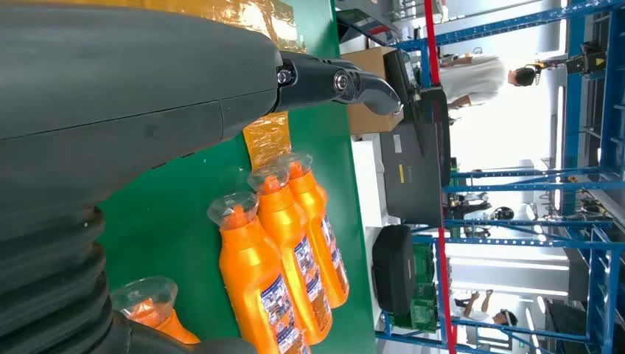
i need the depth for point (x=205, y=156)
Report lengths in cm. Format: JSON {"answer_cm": 40.1}
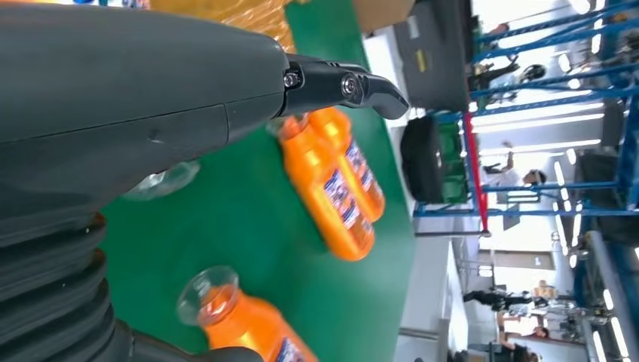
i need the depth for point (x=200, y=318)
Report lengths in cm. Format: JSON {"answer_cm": 31.5}
